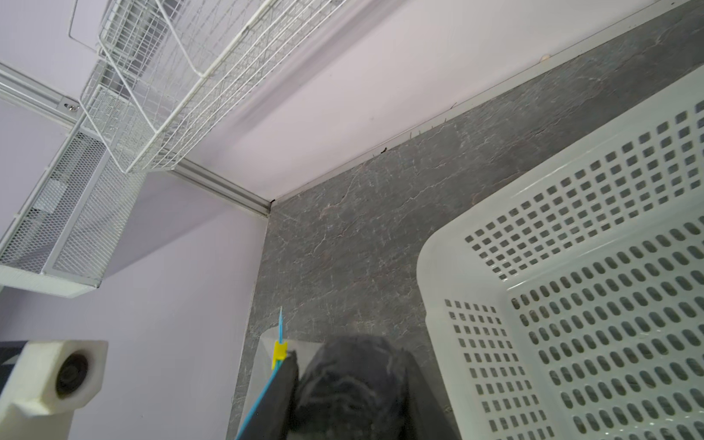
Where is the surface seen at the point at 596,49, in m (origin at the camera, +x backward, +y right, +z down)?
(-0.333, 0.281, -0.185)

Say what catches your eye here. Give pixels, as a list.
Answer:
- slider (279,350)

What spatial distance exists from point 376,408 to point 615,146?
0.817ft

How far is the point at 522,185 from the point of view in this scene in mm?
235

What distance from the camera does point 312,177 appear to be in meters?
0.660

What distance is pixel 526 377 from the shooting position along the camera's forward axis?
0.874 ft

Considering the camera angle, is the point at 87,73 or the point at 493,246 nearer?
the point at 493,246

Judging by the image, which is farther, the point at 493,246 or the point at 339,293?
the point at 339,293

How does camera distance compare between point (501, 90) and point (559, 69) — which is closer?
point (559, 69)

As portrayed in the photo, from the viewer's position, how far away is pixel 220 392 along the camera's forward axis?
0.606 meters

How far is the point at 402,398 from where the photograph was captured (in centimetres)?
7.6

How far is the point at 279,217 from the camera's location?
0.681 meters

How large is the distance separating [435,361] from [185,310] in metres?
0.502

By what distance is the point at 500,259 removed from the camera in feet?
0.941

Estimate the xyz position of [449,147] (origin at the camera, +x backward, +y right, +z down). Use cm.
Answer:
(-42.4, 14.2, -10.0)

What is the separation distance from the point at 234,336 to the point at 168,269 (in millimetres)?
198

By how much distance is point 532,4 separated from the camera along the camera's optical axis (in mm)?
334

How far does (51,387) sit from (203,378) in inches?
20.67
